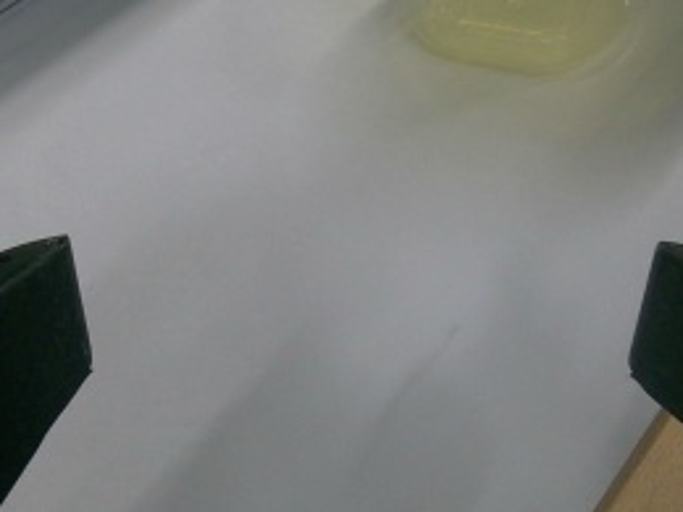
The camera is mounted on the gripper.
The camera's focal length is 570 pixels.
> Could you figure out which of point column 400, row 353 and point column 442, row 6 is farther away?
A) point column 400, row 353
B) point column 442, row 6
B)
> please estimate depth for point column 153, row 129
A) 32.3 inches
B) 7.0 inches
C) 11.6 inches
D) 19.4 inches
B)
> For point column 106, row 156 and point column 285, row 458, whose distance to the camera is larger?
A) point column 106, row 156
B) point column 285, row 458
A)
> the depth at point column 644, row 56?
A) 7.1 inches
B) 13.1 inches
A)
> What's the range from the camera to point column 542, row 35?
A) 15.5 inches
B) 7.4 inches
B)
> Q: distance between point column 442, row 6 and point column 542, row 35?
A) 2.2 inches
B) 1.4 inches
B)
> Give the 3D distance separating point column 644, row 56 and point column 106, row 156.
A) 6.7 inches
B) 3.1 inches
A)
